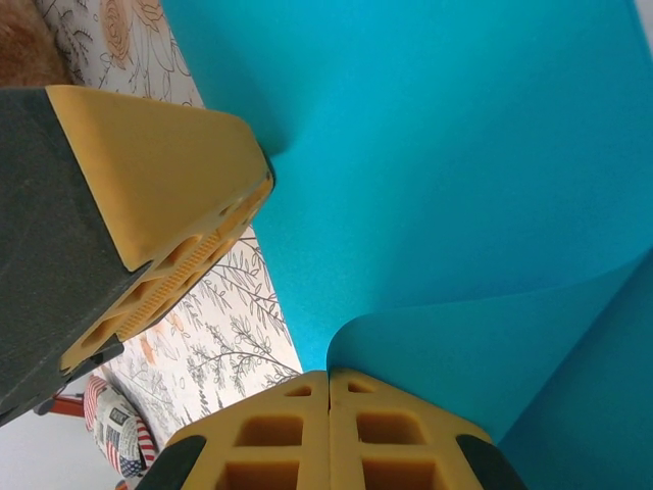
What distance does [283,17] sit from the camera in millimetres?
87

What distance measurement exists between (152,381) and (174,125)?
10.21 inches

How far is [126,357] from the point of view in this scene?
0.331 meters

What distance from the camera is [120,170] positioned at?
0.070 meters

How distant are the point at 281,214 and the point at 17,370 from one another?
65mm

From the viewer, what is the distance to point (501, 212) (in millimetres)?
66

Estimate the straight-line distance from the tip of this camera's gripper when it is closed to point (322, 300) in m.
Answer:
0.024

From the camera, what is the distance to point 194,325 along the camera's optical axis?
0.188 m

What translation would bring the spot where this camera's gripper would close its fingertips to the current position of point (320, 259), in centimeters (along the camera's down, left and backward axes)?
(-3.0, 0.2, -1.0)

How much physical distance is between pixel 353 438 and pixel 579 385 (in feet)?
0.118

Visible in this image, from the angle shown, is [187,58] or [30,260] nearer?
[30,260]

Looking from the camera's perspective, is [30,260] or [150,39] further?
[150,39]

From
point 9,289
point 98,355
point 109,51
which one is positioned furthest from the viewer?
point 109,51

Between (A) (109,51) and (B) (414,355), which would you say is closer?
(B) (414,355)

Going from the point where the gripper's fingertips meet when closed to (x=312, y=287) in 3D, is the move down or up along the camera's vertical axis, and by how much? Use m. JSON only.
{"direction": "up", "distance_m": 0.022}

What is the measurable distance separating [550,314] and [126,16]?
0.165 meters

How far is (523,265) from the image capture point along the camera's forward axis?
0.066 m

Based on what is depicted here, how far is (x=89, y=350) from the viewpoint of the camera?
0.289 ft

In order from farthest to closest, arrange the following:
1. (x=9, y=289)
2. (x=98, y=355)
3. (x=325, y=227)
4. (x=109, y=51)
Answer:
(x=109, y=51) > (x=98, y=355) > (x=325, y=227) > (x=9, y=289)

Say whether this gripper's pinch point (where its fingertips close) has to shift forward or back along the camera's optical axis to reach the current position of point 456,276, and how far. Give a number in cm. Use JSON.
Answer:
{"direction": "back", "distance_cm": 1.8}

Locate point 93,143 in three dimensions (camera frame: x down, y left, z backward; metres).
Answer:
(-0.017, 0.040, -0.069)

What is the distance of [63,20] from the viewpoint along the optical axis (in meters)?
0.197

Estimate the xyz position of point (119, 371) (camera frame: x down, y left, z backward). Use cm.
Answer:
(11.9, 19.5, -37.5)

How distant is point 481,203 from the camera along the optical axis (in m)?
0.068

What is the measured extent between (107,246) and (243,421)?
0.126 feet

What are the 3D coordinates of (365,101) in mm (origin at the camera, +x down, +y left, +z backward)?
(-28, -7, -78)

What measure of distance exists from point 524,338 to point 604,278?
0.050ft
